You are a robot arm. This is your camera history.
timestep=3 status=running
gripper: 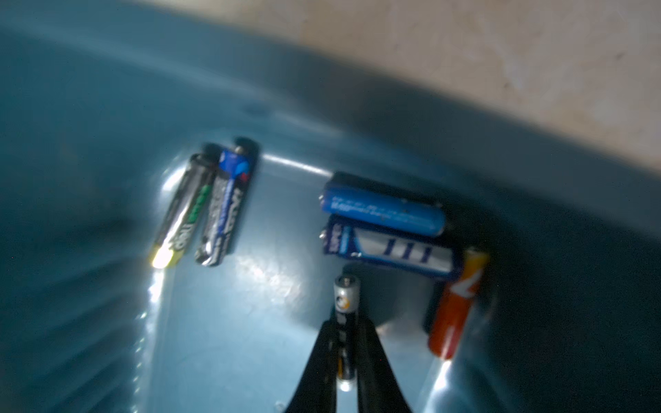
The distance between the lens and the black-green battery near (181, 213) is 3.2 inches.
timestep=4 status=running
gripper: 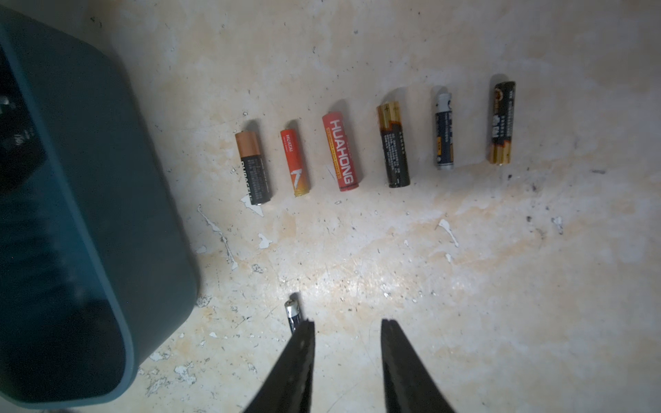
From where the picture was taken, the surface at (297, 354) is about 2.8 inches away.
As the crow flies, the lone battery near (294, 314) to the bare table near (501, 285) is 5.9 inches.
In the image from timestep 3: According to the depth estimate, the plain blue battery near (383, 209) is 3.0 inches from the camera.
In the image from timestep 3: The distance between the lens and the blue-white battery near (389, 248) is 3.1 inches.
